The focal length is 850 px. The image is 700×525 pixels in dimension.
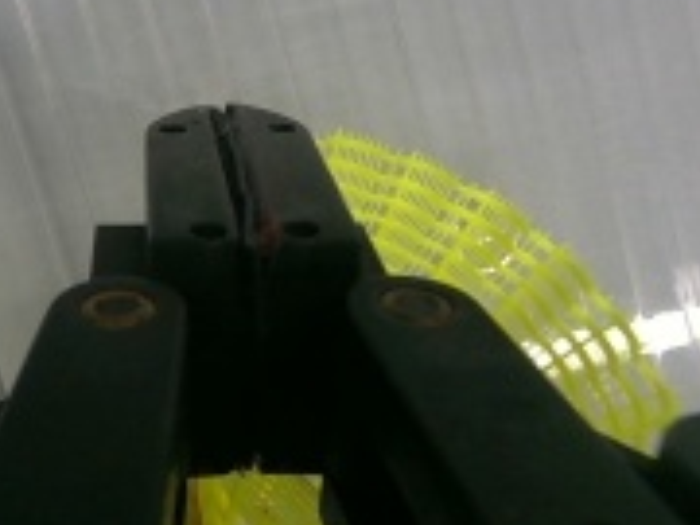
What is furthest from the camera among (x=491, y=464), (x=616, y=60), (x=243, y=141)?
(x=616, y=60)

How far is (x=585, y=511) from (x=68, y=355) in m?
0.04

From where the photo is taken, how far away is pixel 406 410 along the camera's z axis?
0.231 feet

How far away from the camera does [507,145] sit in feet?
0.54

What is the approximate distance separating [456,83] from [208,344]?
0.09 metres

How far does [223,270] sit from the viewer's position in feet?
0.28

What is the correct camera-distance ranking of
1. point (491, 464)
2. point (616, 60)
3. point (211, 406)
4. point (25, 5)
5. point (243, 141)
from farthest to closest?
point (616, 60), point (25, 5), point (243, 141), point (211, 406), point (491, 464)

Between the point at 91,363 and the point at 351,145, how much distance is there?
0.09 metres

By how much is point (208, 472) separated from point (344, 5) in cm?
9.4

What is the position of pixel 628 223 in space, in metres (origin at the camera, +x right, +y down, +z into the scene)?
(0.051, -0.008, 0.173)

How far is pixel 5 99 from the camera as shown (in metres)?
0.14

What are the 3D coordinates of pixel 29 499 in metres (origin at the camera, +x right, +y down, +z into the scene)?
(-0.022, 0.016, 0.055)

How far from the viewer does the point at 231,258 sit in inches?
3.39

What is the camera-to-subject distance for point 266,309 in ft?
0.28

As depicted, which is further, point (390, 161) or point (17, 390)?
point (390, 161)

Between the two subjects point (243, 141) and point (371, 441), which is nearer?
point (371, 441)

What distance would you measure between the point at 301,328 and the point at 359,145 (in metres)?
0.07

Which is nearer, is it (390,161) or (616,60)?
(390,161)

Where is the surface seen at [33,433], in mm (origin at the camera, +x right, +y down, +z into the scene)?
(-24, 13, 61)

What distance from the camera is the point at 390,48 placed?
15.6 centimetres

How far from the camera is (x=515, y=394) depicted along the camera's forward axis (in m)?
0.07

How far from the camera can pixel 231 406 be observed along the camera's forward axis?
0.09 meters
